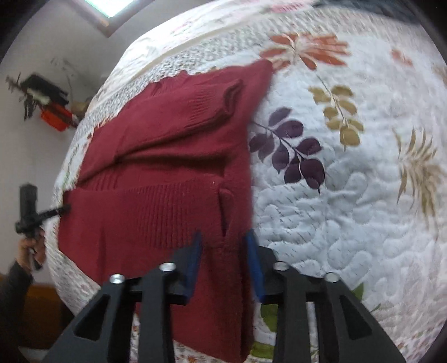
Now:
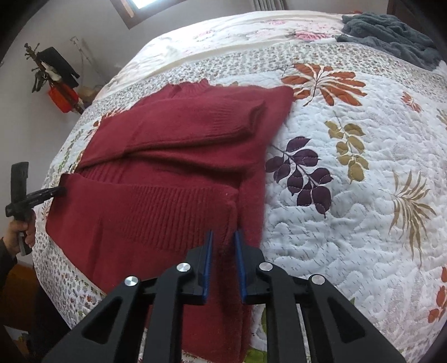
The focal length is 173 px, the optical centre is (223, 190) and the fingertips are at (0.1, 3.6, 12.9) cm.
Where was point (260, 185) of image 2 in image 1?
[244, 168]
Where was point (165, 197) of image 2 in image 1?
[153, 195]
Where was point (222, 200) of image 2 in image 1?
[205, 190]
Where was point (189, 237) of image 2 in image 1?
[179, 232]
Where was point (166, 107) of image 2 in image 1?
[149, 106]
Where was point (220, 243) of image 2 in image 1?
[209, 236]
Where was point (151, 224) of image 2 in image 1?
[144, 225]
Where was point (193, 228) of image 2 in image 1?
[181, 222]
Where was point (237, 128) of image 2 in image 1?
[214, 112]
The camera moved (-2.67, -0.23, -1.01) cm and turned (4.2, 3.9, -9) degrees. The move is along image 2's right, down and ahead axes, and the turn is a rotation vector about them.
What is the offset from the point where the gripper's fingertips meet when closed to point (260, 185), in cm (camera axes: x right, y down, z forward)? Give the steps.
Same point in image 1: (244, 168)
Lens distortion: small
Corrected for the turn = (244, 168) rotated by (-4.2, -3.9, 9) degrees = (234, 183)
Parallax in x = 234 - 260 = -26 px
Pixels from centre = 234 - 223 = 11 px
Depth = (focal length * move right - pixels from centre * move ahead) / parallax = (173 * (-2.67) - 11 * (-1.01)) / (-26) = (-461.91 - (-11.11)) / (-26) = -450.8 / (-26) = 17.3 cm
Right of the camera = (x - centre x) * depth / focal length = (260 - 223) * 17.3 / 173 = 3.7 cm
Down from the camera = (y - centre y) * depth / focal length = (185 - 190) * 17.3 / 173 = -0.5 cm
Offset = (right, down, depth) - fingertips = (3.7, -0.5, 17.3) - (0.1, 3.6, 12.9) = (3.6, -4.1, 4.4) cm
Between the fingers? no
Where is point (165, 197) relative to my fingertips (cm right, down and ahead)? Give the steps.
Same point in image 1: (153, 195)
Lens distortion: too large to triangulate
Depth ~ 18.5 cm
Right of the camera ~ -6.5 cm
Down from the camera ~ 0.9 cm
Offset = (right, down, depth) - fingertips = (-6.5, 0.9, 18.5) - (0.1, 3.6, 12.9) = (-6.6, -2.7, 5.6) cm
Between the fingers? no
